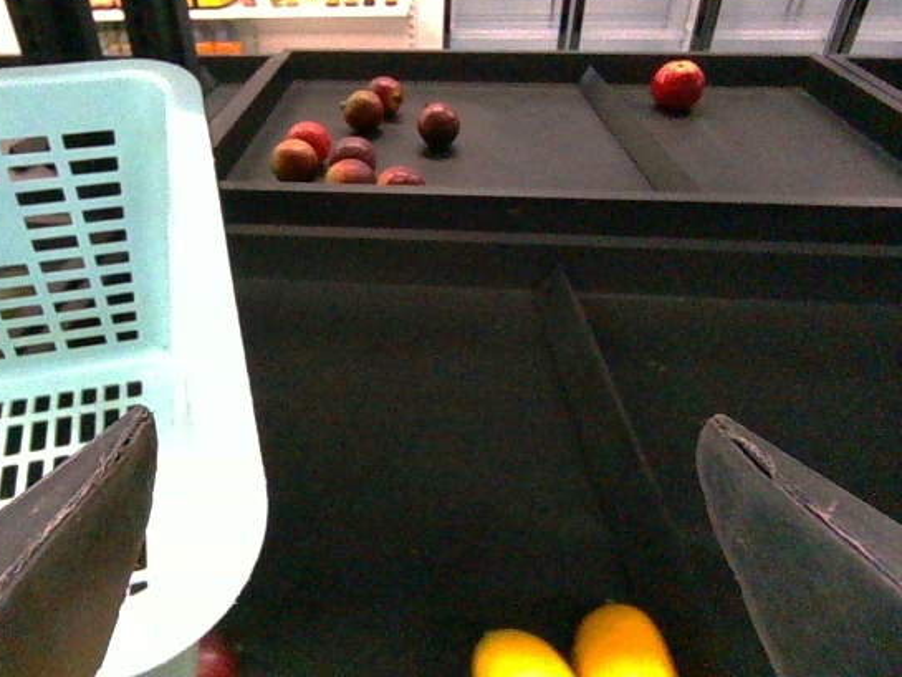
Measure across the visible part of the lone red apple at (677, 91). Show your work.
True size ≈ 10.2 cm
Edges: (677, 60), (677, 115)
Apparent size = 115 − 60 = 55 px
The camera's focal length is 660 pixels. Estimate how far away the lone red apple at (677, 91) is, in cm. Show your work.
Distance = focal length × true size / apparent size = 660 × 10.2 / 55 = 122.4 cm
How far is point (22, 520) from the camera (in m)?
0.074
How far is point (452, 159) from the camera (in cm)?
108.3
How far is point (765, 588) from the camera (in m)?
0.086
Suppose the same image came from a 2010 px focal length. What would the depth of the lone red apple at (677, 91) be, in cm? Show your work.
Distance = focal length × true size / apparent size = 2010 × 10.2 / 55 = 372.8 cm
